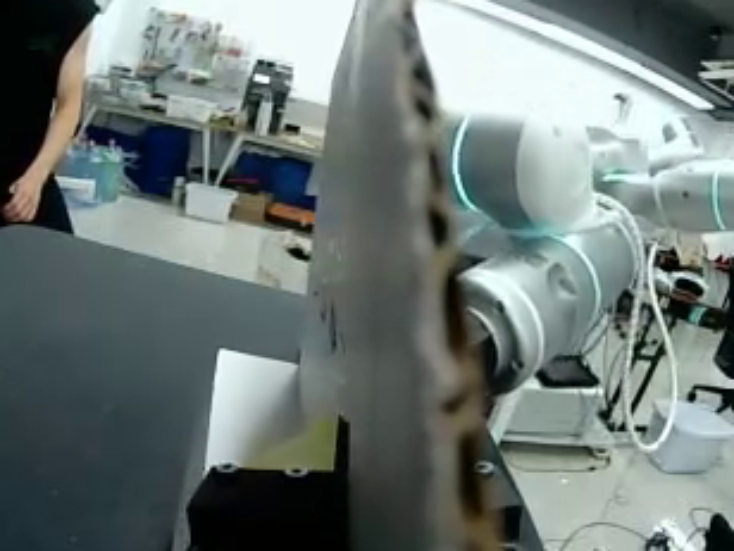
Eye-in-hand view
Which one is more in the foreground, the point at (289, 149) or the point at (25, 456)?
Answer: point at (25, 456)
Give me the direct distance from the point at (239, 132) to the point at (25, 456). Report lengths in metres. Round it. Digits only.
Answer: 4.1
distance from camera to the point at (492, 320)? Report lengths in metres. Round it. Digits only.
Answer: 0.3
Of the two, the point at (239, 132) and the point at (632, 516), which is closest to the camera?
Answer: point at (632, 516)
